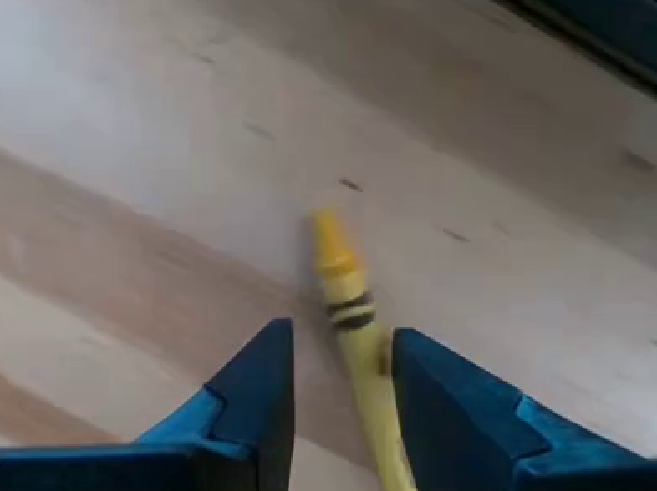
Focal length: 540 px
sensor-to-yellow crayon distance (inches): 4.5
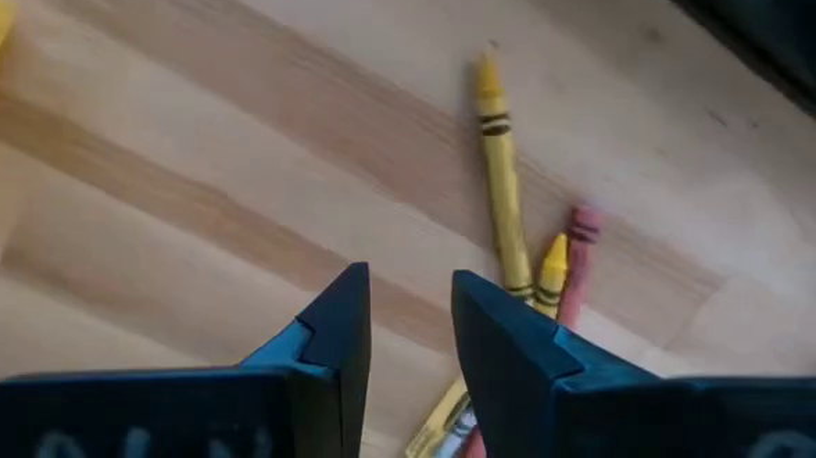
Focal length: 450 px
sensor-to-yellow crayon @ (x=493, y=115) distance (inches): 5.6
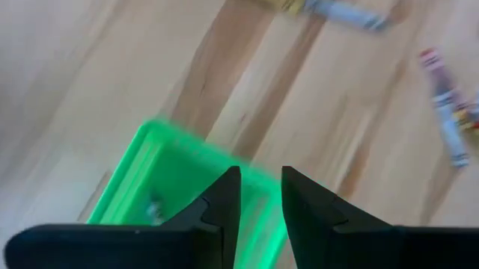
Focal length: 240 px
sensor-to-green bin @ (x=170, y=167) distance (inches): 7.6
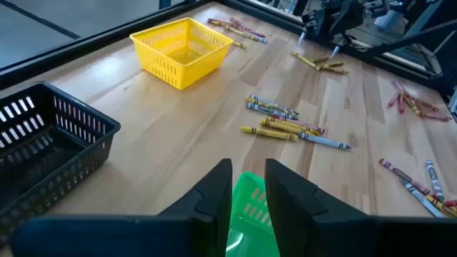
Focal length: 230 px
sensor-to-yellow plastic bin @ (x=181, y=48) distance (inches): 18.4
